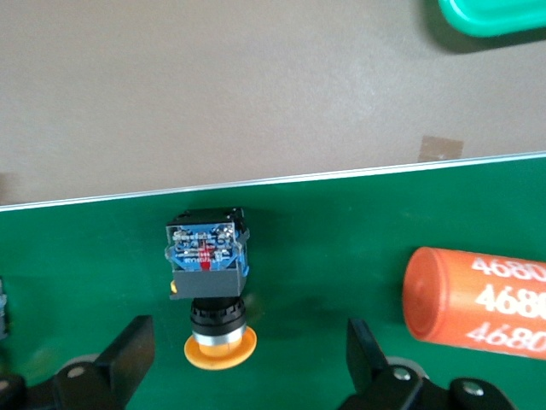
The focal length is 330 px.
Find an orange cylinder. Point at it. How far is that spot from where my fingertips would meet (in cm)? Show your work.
Where the fingertips would meet: at (253, 326), depth ≈ 16.4 cm
Orange cylinder: at (473, 301), depth ≈ 14.9 cm
Forward = object depth − fingertip depth = 14.9 − 16.4 = -1.5 cm
Right of the fingertips ≈ 10.1 cm
Down from the fingertips ≈ -1.7 cm
Total distance = √(forward² + right² + down²) = √((-1.5)² + 10.1² + (-1.7)²) = 10.4 cm
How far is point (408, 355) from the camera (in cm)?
18.7
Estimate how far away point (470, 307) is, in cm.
14.8
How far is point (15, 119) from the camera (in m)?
0.252
